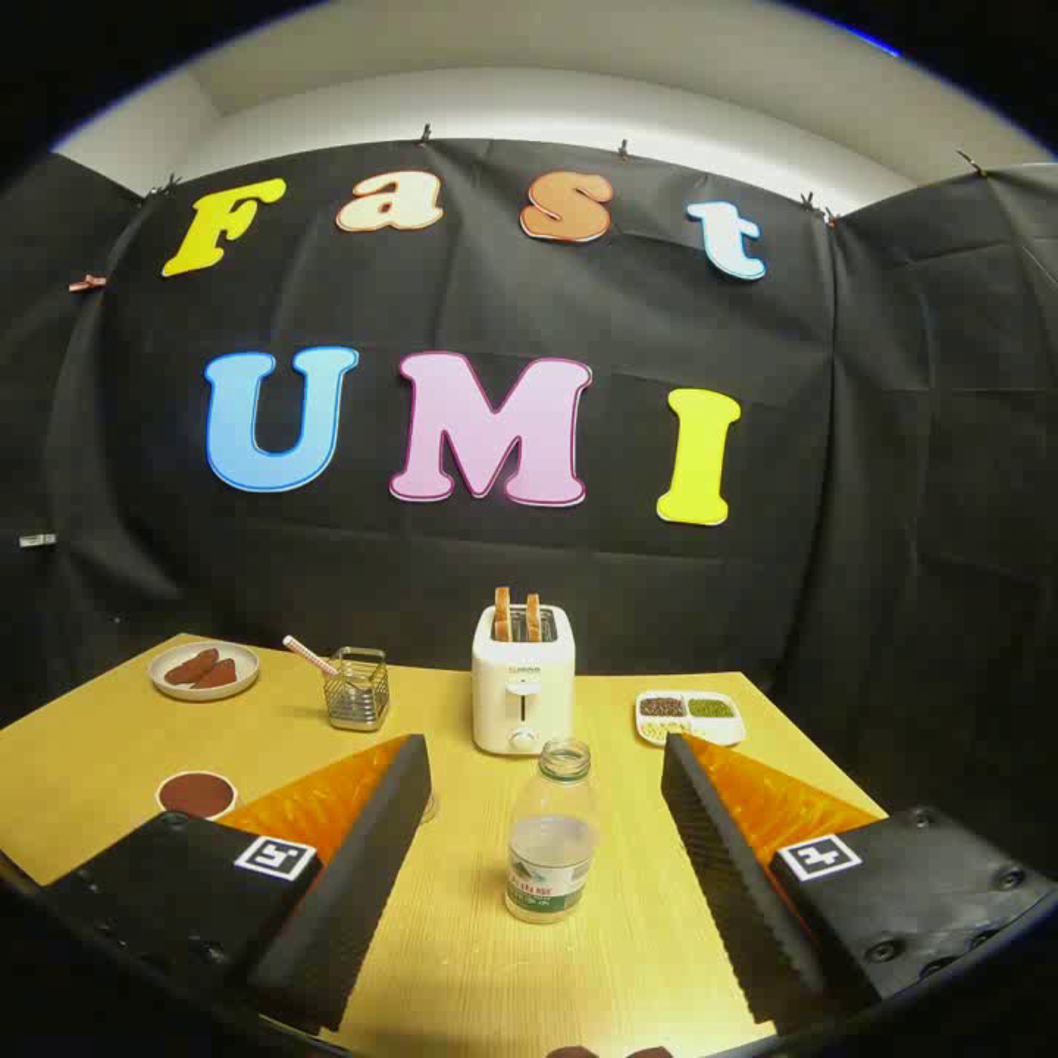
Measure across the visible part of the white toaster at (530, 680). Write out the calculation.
Physical size ~ 11.2 cm
Opposite edges: (472, 680), (572, 680)
Size in pixels = 572 - 472 = 100 px
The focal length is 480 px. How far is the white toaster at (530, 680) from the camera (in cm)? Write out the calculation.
Depth = focal length * physical size / size in pixels = 480 * 11.2 / 100 = 53.8 cm
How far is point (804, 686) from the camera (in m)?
0.954
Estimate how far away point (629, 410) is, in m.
0.839
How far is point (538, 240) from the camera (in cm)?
77.2
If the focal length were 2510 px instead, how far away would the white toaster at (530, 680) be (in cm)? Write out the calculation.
Depth = focal length * physical size / size in pixels = 2510 * 11.2 / 100 = 281.1 cm
